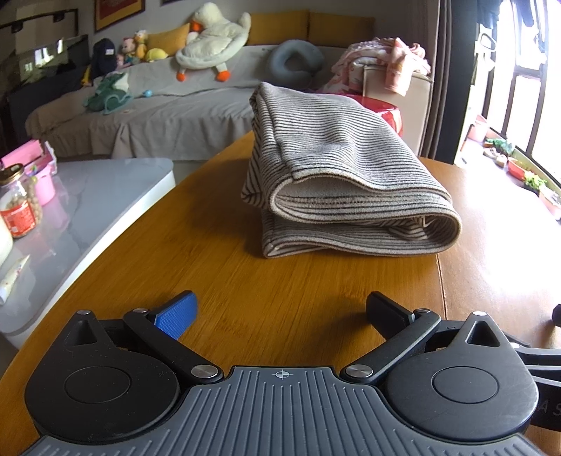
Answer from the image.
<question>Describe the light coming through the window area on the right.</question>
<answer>Bright and overexposed</answer>
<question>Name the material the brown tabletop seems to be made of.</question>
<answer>Wood, or a wood-look laminate</answer>
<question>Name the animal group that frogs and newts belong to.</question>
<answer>Amphibians</answer>
<question>Depth to the sofa located at [140, 116], please. (Unit: m) Format: JSON</question>
<answer>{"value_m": 1.053}</answer>
<question>Is point [277, 71] nearer the camera than the wooden worktop located at [280, 280] is? Format: JSON</question>
<answer>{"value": false}</answer>
<question>What's the camera's distance to the folded grey-and-cream striped knit garment located at [336, 182] in m? Format: JSON</question>
<answer>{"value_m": 0.158}</answer>
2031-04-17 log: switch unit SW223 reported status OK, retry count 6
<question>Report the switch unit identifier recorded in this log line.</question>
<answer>The switch unit identifier is SW223.</answer>
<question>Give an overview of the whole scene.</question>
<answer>A folded striped cloth sits on a shiny brown tabletop, with the black gripper's two fingers in the foreground. Behind it is a grey-covered sofa with yellow cushions and plush toys. A grey table stands on the left, and bright windows are on the right.</answer>
